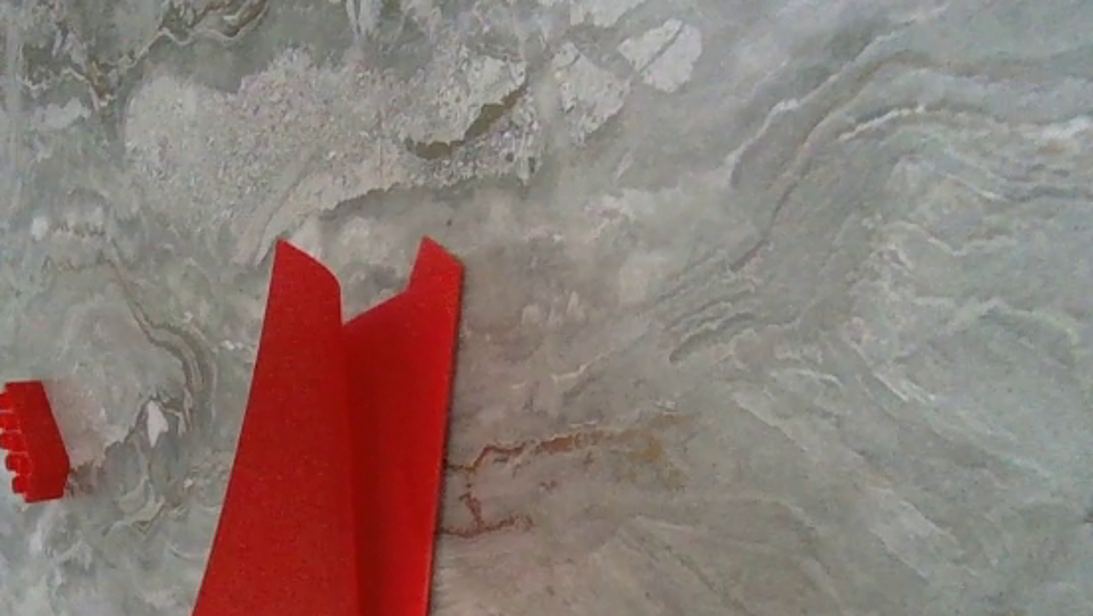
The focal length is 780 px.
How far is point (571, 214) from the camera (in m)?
0.154
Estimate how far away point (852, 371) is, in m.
0.117
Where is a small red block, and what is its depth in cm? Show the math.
Location: (30, 440)
Opposite edges: (12, 381), (49, 500)
Span in pixels = √((49 − 12)² + (500 − 381)²) = 125 px
Physical span ≈ 7.1 cm
Distance = focal length × physical span / span in pixels = 780 × 7.1 / 125 = 44.3 cm
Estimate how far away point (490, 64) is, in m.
0.166
